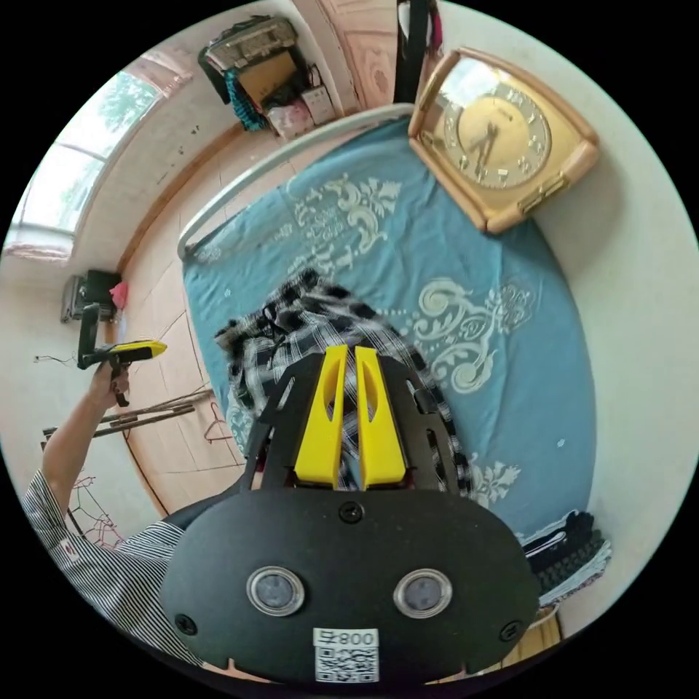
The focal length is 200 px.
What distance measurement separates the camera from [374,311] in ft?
1.130

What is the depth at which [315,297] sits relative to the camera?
35.8 centimetres

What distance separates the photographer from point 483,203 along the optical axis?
11.03 inches

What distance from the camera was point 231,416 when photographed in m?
0.405

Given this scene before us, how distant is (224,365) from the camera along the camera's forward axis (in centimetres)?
40.6

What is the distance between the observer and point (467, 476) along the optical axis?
30.8 centimetres

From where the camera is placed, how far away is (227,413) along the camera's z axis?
0.411m
